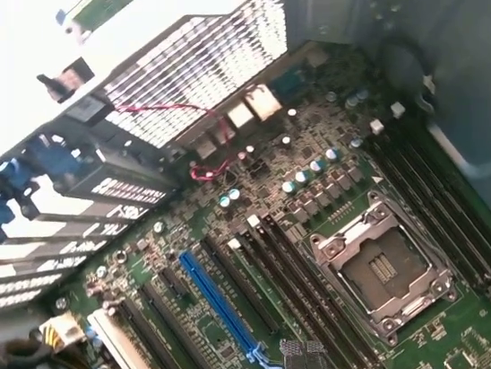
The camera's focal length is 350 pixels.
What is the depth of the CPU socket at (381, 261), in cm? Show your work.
Physical size ≈ 8.3 cm
Opposite edges: (352, 222), (419, 311)
Size in pixels = √((419 − 352)² + (311 − 222)²) = 111 px
Depth = focal length × physical size ÷ size in pixels = 350 × 8.3 ÷ 111 = 26.2 cm
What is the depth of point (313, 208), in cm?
26.9
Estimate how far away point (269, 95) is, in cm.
25.2
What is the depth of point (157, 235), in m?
0.28
